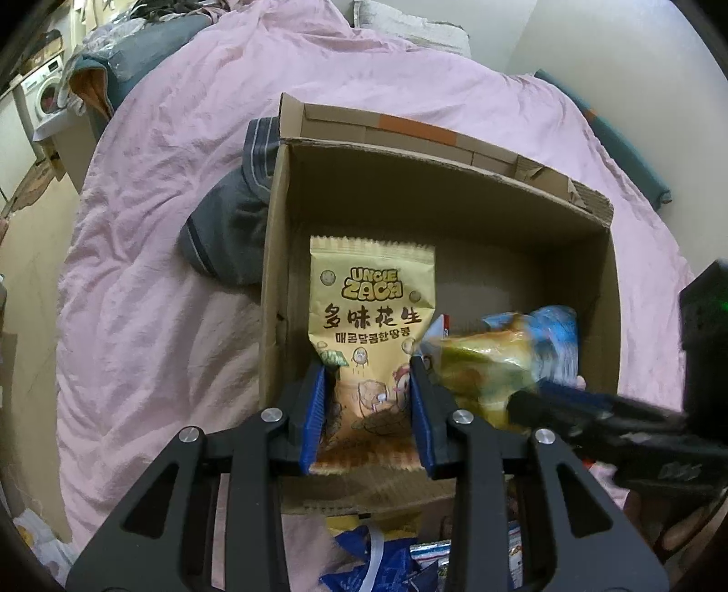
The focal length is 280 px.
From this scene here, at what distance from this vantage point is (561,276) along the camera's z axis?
0.796 ft

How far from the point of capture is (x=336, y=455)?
100 millimetres

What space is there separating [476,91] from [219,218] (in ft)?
2.593

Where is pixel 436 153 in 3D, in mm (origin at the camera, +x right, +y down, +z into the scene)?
(83, -163, 295)

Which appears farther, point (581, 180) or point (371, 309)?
point (581, 180)

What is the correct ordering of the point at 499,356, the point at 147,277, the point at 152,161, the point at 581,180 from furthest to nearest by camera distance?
the point at 581,180, the point at 152,161, the point at 147,277, the point at 499,356

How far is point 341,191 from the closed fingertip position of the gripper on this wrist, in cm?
10.5

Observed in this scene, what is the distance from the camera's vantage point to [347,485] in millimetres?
123

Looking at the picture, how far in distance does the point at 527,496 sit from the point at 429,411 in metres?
0.042

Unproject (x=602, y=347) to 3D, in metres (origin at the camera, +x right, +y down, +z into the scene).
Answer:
(0.217, 0.050, 0.185)

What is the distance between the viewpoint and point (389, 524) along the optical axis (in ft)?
0.518

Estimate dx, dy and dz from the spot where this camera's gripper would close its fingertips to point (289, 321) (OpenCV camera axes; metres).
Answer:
(-0.056, -0.014, 0.068)

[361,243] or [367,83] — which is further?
[367,83]

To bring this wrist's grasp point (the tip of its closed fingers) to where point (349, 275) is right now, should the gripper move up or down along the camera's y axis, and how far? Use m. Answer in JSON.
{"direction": "up", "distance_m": 0.042}

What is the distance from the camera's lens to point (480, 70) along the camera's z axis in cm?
67.9

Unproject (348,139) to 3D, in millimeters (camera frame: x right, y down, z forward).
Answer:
(-19, -165, 270)

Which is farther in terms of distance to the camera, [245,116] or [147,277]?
[245,116]

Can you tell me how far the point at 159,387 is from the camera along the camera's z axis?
0.557 ft

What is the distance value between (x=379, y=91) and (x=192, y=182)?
0.444 metres

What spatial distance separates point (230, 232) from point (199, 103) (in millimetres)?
252

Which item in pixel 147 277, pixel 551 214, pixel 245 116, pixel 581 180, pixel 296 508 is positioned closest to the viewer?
pixel 296 508

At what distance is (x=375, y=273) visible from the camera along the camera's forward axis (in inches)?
4.68

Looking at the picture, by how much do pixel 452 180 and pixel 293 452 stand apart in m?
0.156

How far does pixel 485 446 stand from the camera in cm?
6.2

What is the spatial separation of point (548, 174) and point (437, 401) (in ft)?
1.032

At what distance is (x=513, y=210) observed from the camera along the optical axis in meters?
0.179

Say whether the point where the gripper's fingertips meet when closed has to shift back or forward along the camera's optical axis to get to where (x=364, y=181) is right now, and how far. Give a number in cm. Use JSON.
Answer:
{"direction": "forward", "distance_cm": 2.5}
